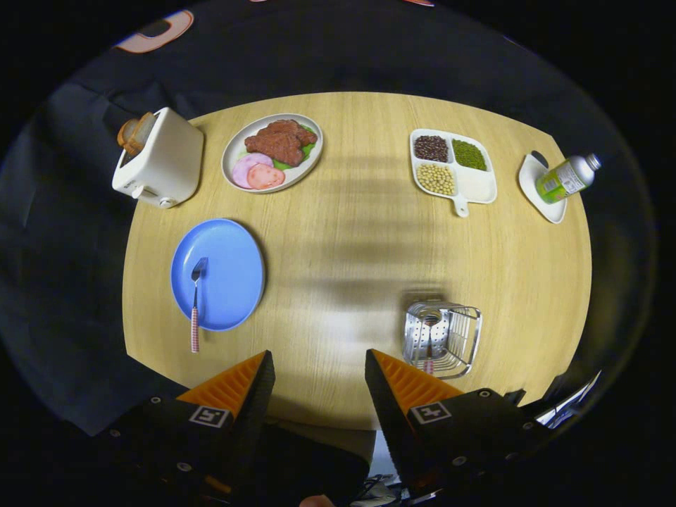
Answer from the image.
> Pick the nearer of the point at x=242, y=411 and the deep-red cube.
I don't see any deep-red cube in this image.
> Do you see a blue plate anywhere? Reply YES or NO.
YES
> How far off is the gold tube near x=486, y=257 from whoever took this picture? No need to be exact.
I can't spot any gold tube.
> Give the depth of the spoon near x=196, y=303 relative to the camera. No need to be exact.
Depth: 13 inches.
